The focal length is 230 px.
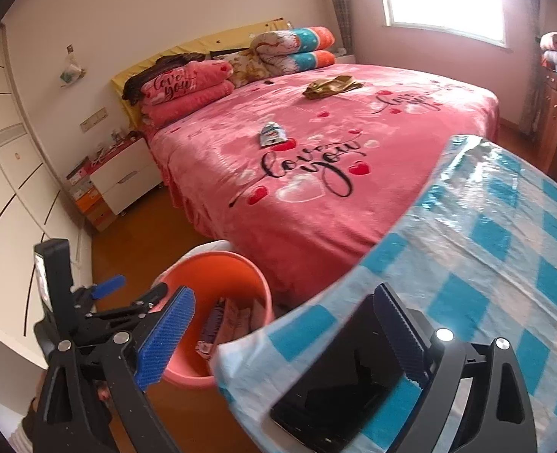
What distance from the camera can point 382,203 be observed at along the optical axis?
16.03 inches

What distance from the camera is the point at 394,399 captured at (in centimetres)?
12.7

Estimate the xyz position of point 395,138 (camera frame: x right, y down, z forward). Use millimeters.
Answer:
(326, -245, 561)

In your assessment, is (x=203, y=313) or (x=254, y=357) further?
(x=203, y=313)

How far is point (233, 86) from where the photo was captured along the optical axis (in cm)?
150.5

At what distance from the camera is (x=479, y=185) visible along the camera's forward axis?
0.246 metres

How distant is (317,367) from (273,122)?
0.877 m

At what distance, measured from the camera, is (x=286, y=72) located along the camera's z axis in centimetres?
160.3

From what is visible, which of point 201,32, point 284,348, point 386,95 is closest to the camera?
point 284,348

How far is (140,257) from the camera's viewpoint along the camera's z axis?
121.1cm

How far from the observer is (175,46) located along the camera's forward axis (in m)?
1.449

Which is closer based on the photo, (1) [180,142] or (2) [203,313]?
(2) [203,313]

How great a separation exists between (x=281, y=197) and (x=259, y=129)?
1.617 ft

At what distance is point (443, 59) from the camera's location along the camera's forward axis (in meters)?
1.524

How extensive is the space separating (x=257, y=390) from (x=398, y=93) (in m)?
1.155

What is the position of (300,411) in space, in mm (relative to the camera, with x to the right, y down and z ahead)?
(15, 138, 134)

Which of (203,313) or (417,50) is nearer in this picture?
(203,313)

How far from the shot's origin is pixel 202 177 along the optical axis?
2.350 ft

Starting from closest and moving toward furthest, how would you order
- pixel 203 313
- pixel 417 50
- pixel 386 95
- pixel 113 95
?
1. pixel 203 313
2. pixel 386 95
3. pixel 113 95
4. pixel 417 50

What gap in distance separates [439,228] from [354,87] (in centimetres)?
105.2

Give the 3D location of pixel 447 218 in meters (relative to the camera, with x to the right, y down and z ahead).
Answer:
(0.200, -0.008, 0.226)

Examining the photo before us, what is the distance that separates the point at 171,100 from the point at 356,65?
1.534 m

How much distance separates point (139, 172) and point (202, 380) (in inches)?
66.56
